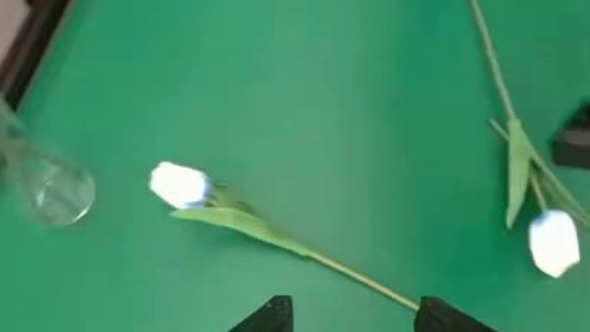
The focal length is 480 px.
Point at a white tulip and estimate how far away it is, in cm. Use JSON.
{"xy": [554, 237], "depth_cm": 37.0}
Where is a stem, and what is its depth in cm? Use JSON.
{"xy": [319, 257], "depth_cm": 38.7}
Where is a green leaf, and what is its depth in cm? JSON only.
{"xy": [518, 144], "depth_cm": 41.1}
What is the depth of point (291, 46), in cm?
47.2
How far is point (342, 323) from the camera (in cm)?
37.4
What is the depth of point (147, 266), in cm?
38.9
